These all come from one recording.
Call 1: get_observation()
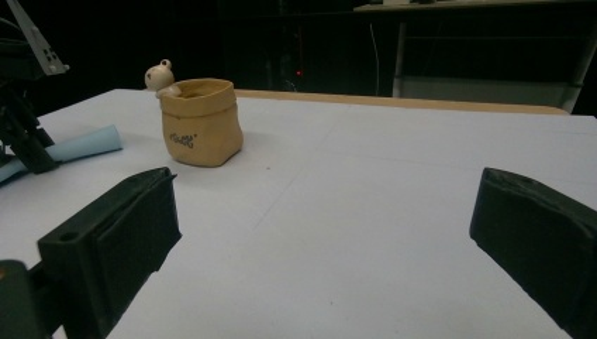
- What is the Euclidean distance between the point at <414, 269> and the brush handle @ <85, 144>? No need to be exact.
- 38 cm
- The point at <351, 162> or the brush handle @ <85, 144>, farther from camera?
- the brush handle @ <85, 144>
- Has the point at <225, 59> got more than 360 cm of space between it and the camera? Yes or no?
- no
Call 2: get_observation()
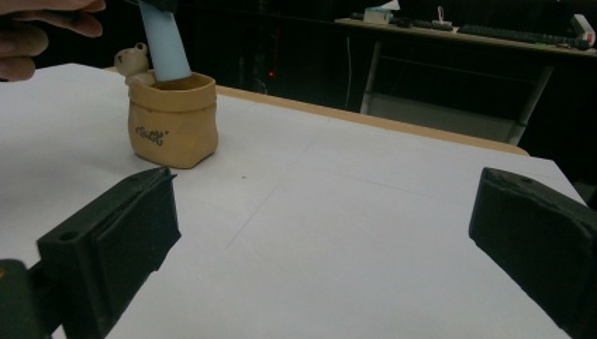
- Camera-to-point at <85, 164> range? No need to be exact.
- 29 cm
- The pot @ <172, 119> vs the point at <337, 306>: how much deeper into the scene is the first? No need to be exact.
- 9 cm
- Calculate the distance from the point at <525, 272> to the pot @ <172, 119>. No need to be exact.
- 26 cm
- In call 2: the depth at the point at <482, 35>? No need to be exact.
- 120 cm
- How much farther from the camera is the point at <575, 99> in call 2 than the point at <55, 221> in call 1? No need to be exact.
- 116 cm
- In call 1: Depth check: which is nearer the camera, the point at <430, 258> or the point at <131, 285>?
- the point at <131, 285>
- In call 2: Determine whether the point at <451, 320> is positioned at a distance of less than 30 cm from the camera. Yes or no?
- yes
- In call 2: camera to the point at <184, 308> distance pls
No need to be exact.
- 17 cm
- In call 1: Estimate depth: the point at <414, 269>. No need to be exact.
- 19 cm
